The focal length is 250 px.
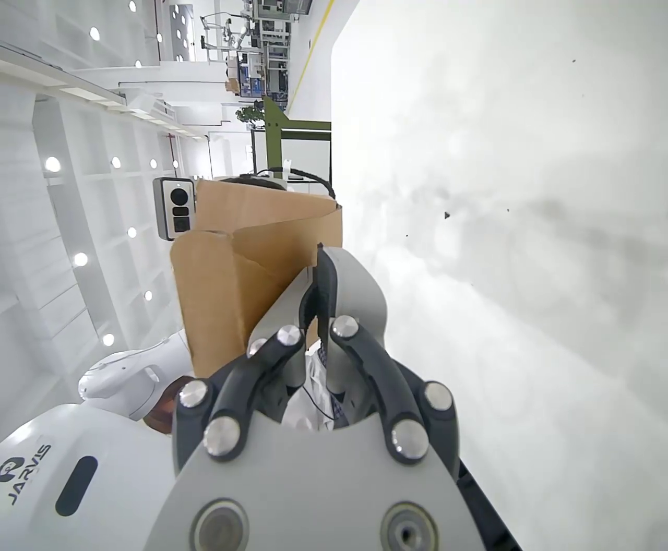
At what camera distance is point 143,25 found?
4198mm

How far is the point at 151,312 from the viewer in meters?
4.586

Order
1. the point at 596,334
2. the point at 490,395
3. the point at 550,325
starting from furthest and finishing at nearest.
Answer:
the point at 490,395, the point at 550,325, the point at 596,334

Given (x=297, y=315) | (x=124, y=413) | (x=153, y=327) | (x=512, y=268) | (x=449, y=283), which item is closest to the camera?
(x=297, y=315)

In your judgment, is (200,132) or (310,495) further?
(200,132)

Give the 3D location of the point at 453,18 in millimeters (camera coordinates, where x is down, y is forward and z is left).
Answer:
(-226, 213, -113)

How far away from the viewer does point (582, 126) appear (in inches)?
5.19

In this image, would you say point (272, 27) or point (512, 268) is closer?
point (512, 268)

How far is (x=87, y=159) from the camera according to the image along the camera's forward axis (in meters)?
3.530

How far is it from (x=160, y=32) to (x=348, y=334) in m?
6.864

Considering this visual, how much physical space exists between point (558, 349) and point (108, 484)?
484mm

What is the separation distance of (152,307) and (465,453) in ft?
18.633

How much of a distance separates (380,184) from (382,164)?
3.1 cm

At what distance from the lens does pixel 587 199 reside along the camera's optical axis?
5.31 inches

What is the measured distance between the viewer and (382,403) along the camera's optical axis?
2.46 inches

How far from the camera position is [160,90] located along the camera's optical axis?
372.9 centimetres

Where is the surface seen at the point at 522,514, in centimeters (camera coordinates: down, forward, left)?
(22.0, 18.7, -16.6)

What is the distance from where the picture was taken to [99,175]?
3742 millimetres

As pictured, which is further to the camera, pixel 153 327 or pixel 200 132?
pixel 200 132

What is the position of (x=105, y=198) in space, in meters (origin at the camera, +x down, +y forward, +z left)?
(-1.025, 3.826, 3.665)

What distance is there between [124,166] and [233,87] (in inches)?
94.94

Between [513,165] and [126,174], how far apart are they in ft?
19.008

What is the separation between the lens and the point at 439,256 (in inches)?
11.06
